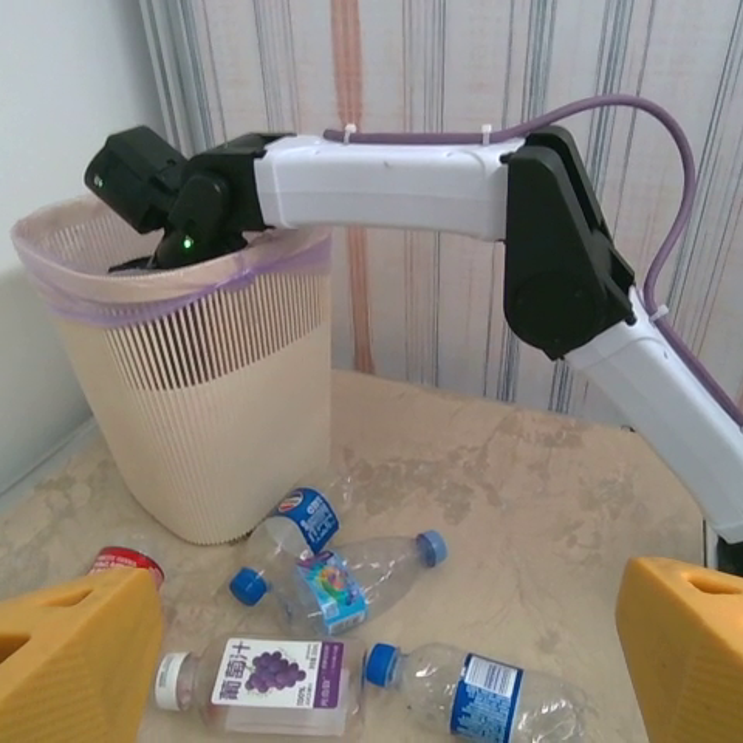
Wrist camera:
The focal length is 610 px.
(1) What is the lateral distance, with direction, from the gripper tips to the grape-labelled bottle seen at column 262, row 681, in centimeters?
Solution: 9 to the left
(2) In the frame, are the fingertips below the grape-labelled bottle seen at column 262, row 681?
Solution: no
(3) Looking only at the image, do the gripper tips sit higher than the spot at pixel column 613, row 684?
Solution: yes
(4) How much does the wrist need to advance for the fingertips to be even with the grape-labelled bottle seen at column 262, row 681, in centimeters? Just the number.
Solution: 23
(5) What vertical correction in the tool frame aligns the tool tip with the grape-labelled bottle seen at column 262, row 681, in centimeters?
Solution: 33 down
